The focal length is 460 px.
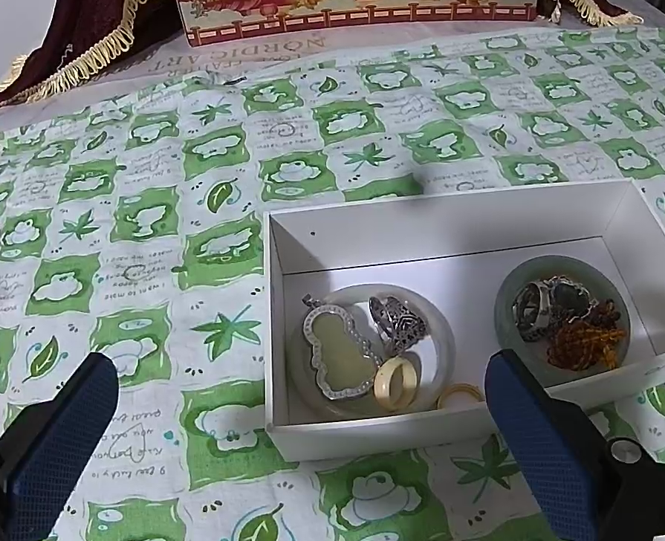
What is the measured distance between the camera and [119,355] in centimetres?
19.5

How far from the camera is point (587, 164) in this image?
26.1 cm

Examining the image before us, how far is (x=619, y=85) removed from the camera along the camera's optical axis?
0.33m

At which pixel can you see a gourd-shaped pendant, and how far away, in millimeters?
[336,354], 186 millimeters

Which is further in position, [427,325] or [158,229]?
[158,229]

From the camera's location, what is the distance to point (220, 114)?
0.32m

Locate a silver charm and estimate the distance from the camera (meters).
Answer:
[399, 316], 0.189 meters

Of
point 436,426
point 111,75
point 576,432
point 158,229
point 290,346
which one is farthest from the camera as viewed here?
point 111,75

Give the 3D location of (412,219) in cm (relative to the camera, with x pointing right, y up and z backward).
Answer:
(3.6, 2.2, -20.0)

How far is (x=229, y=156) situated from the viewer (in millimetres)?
284

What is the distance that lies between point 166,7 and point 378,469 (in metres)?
0.49

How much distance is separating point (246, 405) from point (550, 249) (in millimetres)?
169

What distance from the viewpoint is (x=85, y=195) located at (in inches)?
10.71

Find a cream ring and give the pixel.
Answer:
[392,378]

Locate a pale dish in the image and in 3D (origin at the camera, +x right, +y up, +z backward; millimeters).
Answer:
[440,330], at (48, -27, -199)

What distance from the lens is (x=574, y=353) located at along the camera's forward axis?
0.18 meters

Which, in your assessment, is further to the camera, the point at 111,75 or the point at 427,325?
the point at 111,75

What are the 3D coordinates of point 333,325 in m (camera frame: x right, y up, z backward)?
(0.000, -0.024, -0.193)

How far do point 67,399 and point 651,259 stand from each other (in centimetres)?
23.6

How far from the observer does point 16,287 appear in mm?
223

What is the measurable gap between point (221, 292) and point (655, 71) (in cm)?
45.8
